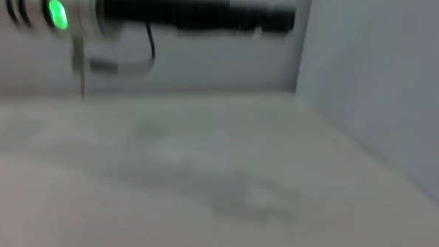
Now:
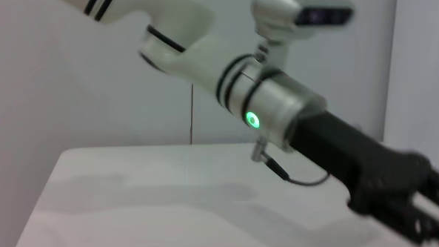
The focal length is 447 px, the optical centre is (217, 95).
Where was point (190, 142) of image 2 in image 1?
[82, 96]
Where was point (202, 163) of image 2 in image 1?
[93, 126]
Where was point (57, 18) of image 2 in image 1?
out of view
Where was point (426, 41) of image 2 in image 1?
out of view
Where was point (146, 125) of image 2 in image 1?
[25, 75]
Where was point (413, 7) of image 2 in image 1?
out of view
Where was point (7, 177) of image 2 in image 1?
out of view
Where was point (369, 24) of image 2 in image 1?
out of view
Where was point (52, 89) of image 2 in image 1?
out of view
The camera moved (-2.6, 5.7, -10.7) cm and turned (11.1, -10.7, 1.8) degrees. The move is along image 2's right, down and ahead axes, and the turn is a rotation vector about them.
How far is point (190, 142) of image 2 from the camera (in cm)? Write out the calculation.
Same point in image 1: (82, 96)
Lens distortion: small
Without the rotation = (82, 96) rotated by (-11.1, 10.7, -1.8) degrees = (169, 185)
Parallax in y = 185 − 142 = 43 px
Pixels from centre = 185 − 95 = 90 px
Depth = (focal length × move down − pixels from centre × move ahead) / parallax = (447 × 5.7 − 90 × (-10.7)) / 43 = (2547.9 − (-963)) / 43 = 3510.9 / 43 = 81.6 cm
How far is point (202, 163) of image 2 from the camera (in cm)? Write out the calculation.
Same point in image 1: (93, 126)
Lens distortion: small
Without the rotation = (93, 126) rotated by (-11.1, 10.7, -1.8) degrees = (179, 216)
Parallax in y = 216 − 163 = 53 px
Pixels from centre = 216 − 95 = 121 px
Depth = (focal length × move down − pixels from centre × move ahead) / parallax = (447 × 5.7 − 121 × (-10.7)) / 53 = (2547.9 − (-1294.7)) / 53 = 3842.6 / 53 = 72.5 cm
